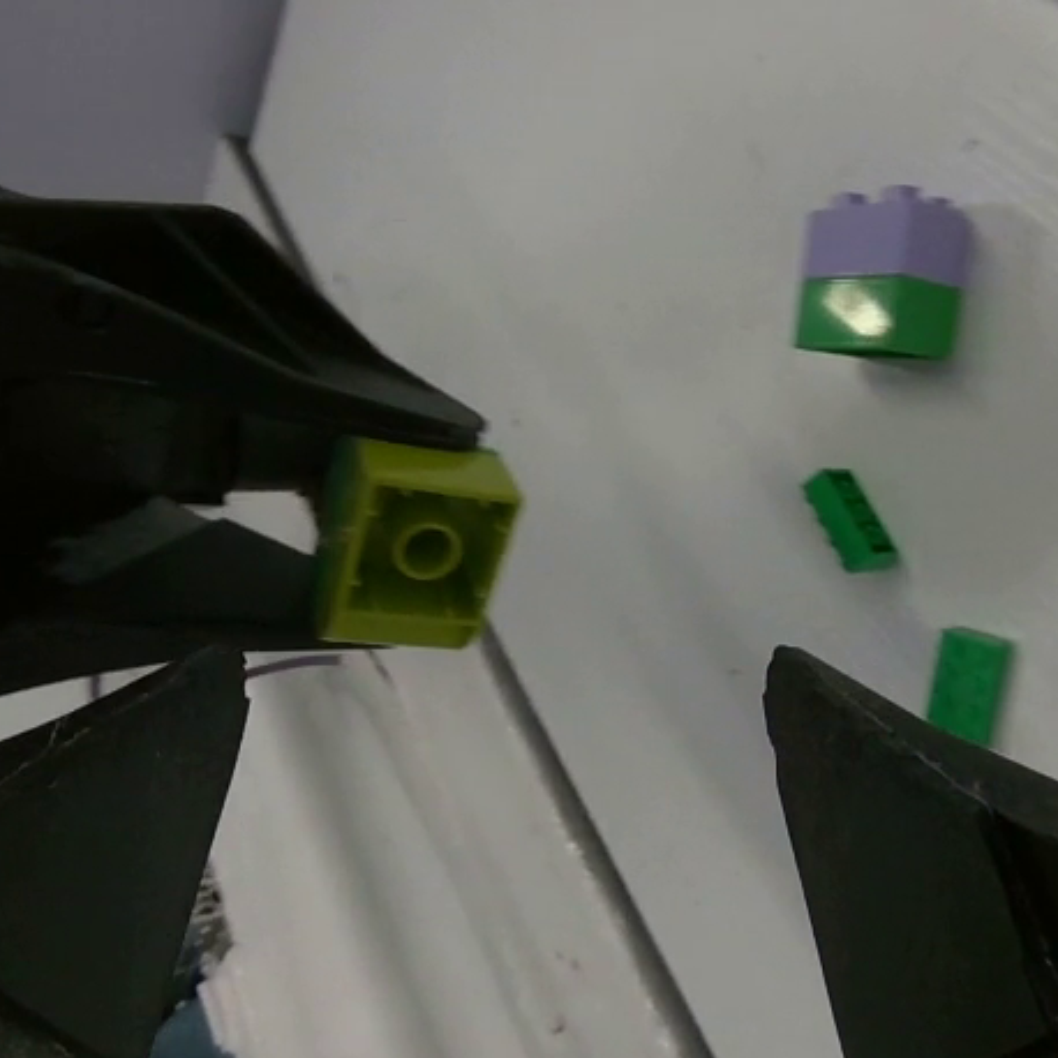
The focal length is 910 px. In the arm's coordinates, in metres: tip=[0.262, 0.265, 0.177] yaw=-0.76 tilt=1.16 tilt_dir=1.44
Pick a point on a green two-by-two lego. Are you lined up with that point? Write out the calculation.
Green two-by-two lego: pixel (858, 537)
Going straight down, the gripper lands at: (1010, 603)
Gap right in the image ≈ -0.038 m
Gap up in the image ≈ 0.017 m
Image right, in the arm's axes = (cos(yaw), sin(yaw)) = (cos(-0.76), sin(-0.76)) = (0.725, -0.689)
Image up, in the arm's axes = (-sin(yaw), cos(yaw)) = (0.689, 0.725)
Move = gap right × image right + gap up × image up = -0.038 × (0.725, -0.689) + 0.017 × (0.689, 0.725) = (-0.016, 0.039) m
New position = tip + move = (0.262, 0.265) + (-0.016, 0.039) = (0.246, 0.304) m
Distance to move = √((-0.016)² + 0.039²) = 0.042 m
Lined up (within 0.02 m)? 0.042 ≥ 0.02, so no
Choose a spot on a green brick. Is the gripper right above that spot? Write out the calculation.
Green brick: pixel (416, 520)
Going straight down, the gripper lands at: (1010, 603)
Gap right in the image ≈ -0.034 m
Gap up in the image ≈ 0.023 m
Image right, in the arm's axes = (cos(yaw), sin(yaw)) = (cos(-0.76), sin(-0.76)) = (0.725, -0.689)
Image up, in the arm's axes = (-sin(yaw), cos(yaw)) = (0.689, 0.725)
Move = gap right × image right + gap up × image up = -0.034 × (0.725, -0.689) + 0.023 × (0.689, 0.725) = (-0.009, 0.040) m
New position = tip + move = (0.262, 0.265) + (-0.009, 0.040) = (0.253, 0.305) m
Distance to move = √((-0.009)² + 0.040²) = 0.041 m
Lined up (within 0.02 m)? 0.041 ≥ 0.02, so no
